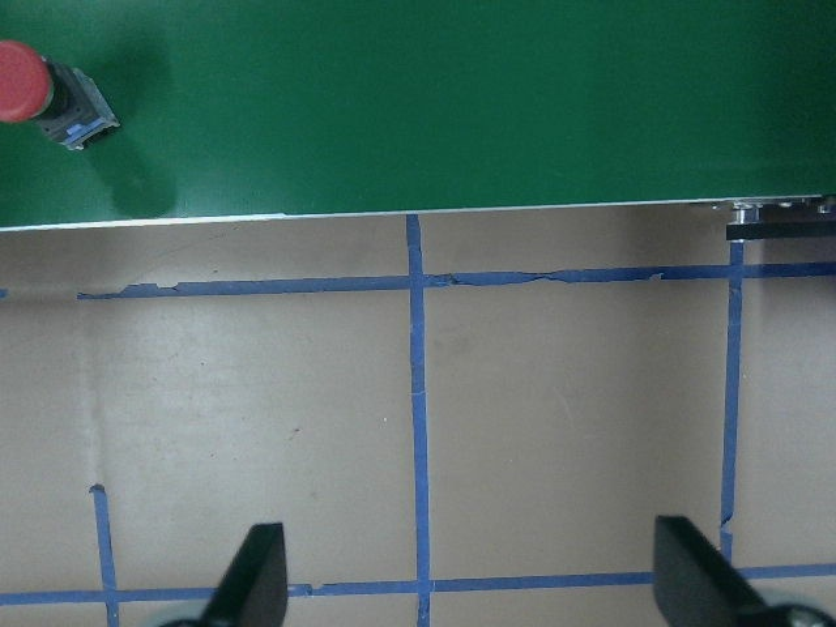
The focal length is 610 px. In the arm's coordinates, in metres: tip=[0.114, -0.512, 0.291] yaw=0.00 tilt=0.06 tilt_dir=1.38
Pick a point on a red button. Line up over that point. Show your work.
Red button: pixel (24, 75)
Spot straight below the gripper: (434, 369)
Offset right in the picture ≈ -0.197 m
Offset up in the picture ≈ 0.170 m
Picture right, in the arm's axes = (cos(yaw), sin(yaw)) = (cos(0.00), sin(0.00)) = (1.000, 0.000)
Picture up, in the arm's axes = (-sin(yaw), cos(yaw)) = (0.000, 1.000)
Move = offset right × picture right + offset up × picture up = -0.197 × (1.000, 0.000) + 0.170 × (0.000, 1.000) = (-0.197, 0.170) m
Target = tip + move = (0.114, -0.512) + (-0.197, 0.170) = (-0.083, -0.342) m
Distance to move = √((-0.197)² + 0.170²) = 0.260 m
Lined up to begin with (within 0.02 m)? 0.260 ≥ 0.02, so no
